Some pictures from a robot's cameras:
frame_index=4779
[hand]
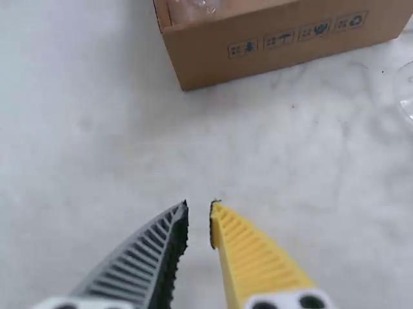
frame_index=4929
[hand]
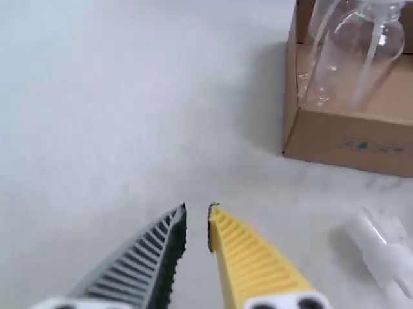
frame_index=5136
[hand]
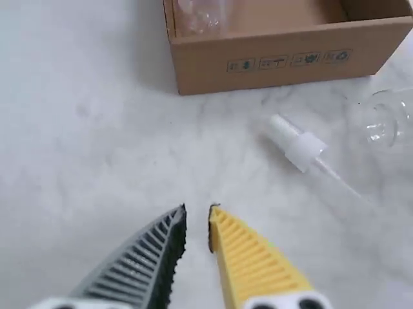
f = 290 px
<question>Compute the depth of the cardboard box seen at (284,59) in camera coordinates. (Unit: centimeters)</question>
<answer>approx. 20cm</answer>
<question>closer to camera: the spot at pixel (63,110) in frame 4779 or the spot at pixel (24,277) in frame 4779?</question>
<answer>the spot at pixel (24,277) in frame 4779</answer>
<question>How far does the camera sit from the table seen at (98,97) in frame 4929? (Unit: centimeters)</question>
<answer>approx. 25cm</answer>
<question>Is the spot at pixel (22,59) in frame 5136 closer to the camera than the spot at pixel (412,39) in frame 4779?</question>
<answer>no</answer>
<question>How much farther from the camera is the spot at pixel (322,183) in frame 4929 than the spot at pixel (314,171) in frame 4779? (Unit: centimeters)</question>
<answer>4cm</answer>
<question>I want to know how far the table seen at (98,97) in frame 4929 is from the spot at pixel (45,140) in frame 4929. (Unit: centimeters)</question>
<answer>approx. 6cm</answer>
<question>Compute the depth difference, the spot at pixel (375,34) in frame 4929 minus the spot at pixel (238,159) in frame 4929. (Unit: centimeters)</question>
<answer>approx. -7cm</answer>
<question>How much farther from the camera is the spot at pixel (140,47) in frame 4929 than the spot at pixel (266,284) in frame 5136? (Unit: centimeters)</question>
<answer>20cm</answer>
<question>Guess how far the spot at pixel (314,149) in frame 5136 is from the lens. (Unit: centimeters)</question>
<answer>approx. 19cm</answer>
